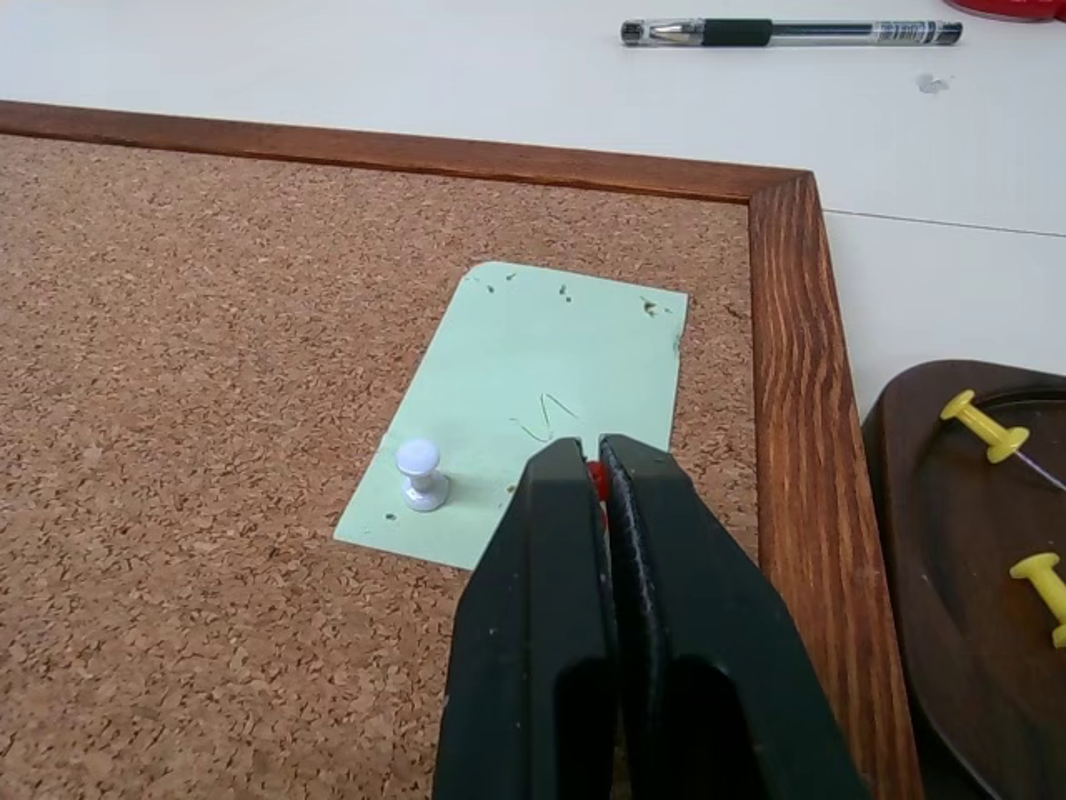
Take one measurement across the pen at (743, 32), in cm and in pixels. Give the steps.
True span: about 14.9 cm
Opposite edges: (622, 32), (961, 32)
Apparent span = 961 - 622 = 339 px
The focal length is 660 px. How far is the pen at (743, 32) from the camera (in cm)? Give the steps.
Depth = focal length * true span / apparent span = 660 * 14.9 / 339 = 29.0 cm
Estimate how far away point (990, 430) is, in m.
0.117
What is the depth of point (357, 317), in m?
0.143
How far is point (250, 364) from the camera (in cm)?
13.3
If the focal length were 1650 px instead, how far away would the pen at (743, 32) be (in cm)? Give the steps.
Depth = focal length * true span / apparent span = 1650 * 14.9 / 339 = 72.5 cm
